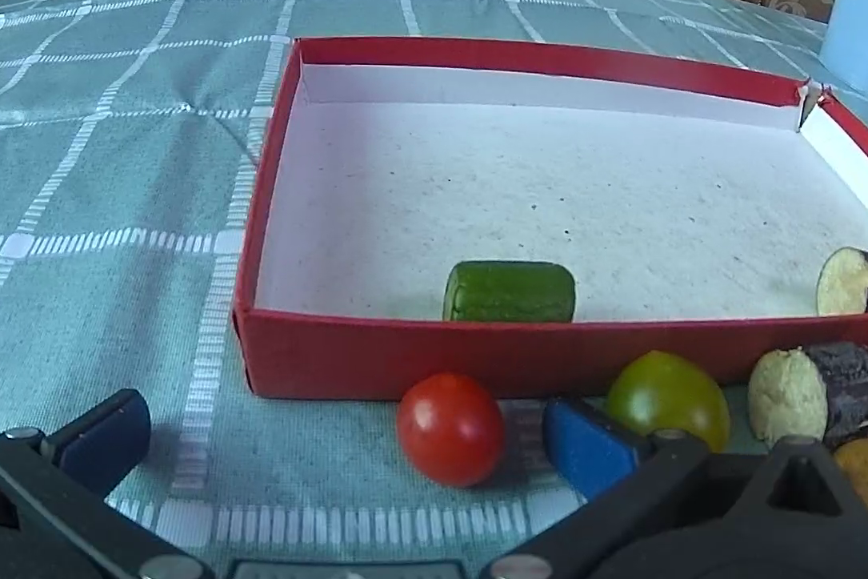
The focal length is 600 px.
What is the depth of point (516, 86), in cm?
29.3
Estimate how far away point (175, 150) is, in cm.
26.1
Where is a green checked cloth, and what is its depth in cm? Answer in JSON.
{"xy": [5, 196], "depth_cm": 23.5}
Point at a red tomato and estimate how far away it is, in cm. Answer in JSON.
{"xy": [450, 429], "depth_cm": 12.8}
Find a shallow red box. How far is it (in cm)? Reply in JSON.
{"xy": [525, 361], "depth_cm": 14.0}
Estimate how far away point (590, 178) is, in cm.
24.4
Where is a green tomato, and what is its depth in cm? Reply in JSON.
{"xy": [669, 399], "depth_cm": 12.3}
